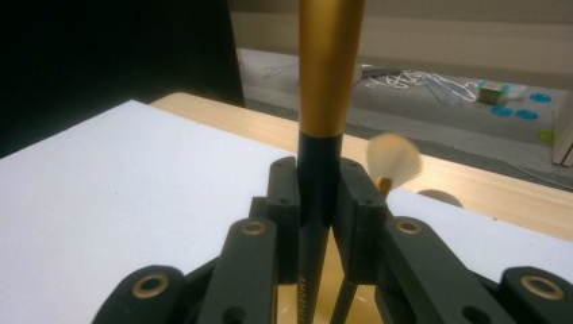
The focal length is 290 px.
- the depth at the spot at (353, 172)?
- about 9.5cm
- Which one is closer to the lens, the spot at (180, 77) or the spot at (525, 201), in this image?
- the spot at (525, 201)
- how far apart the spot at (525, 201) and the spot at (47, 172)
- about 56.4cm
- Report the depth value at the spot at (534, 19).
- about 107.2cm
